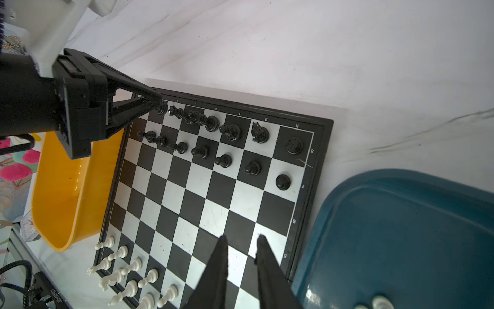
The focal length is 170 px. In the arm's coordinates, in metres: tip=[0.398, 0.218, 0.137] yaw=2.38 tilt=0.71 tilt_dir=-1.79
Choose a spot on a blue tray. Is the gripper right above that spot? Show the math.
Blue tray: pixel (402, 238)
Going straight down, the gripper lands at: (276, 207)
Gap right in the image ≈ 0.111 m
Gap up in the image ≈ -0.021 m
Image right, in the arm's axes = (cos(yaw), sin(yaw)) = (cos(2.38), sin(2.38)) = (-0.724, 0.690)
Image up, in the arm's axes = (-sin(yaw), cos(yaw)) = (-0.690, -0.724)
Move = gap right * image right + gap up * image up = 0.111 * (-0.724, 0.690) + (-0.021) * (-0.690, -0.724) = (-0.066, 0.092) m
Goal = tip + move = (0.398, 0.218) + (-0.066, 0.092) = (0.332, 0.310) m
Length of the move = sqrt((-0.066)^2 + 0.092^2) = 0.113 m
Lined up (within 0.02 m)? 0.113 >= 0.02, so no
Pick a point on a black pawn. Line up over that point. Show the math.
Black pawn: pixel (223, 161)
Going straight down, the gripper lands at: (276, 207)
Gap right in the image ≈ -0.057 m
Gap up in the image ≈ 0.047 m
Image right, in the arm's axes = (cos(yaw), sin(yaw)) = (cos(2.38), sin(2.38)) = (-0.724, 0.690)
Image up, in the arm's axes = (-sin(yaw), cos(yaw)) = (-0.690, -0.724)
Move = gap right * image right + gap up * image up = -0.057 * (-0.724, 0.690) + 0.047 * (-0.690, -0.724) = (0.009, -0.073) m
Goal = tip + move = (0.398, 0.218) + (0.009, -0.073) = (0.407, 0.145) m
Length of the move = sqrt(0.009^2 + (-0.073)^2) = 0.074 m
Lined up before moving (within 0.02 m)? 0.074 >= 0.02, so no
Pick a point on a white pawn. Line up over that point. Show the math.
White pawn: pixel (151, 277)
Going straight down, the gripper lands at: (276, 207)
Gap right in the image ≈ -0.176 m
Gap up in the image ≈ -0.103 m
Image right, in the arm's axes = (cos(yaw), sin(yaw)) = (cos(2.38), sin(2.38)) = (-0.724, 0.690)
Image up, in the arm's axes = (-sin(yaw), cos(yaw)) = (-0.690, -0.724)
Move = gap right * image right + gap up * image up = -0.176 * (-0.724, 0.690) + (-0.103) * (-0.690, -0.724) = (0.198, -0.047) m
Goal = tip + move = (0.398, 0.218) + (0.198, -0.047) = (0.596, 0.171) m
Length of the move = sqrt(0.198^2 + (-0.047)^2) = 0.204 m
Lined up before moving (within 0.02 m)? 0.204 >= 0.02, so no
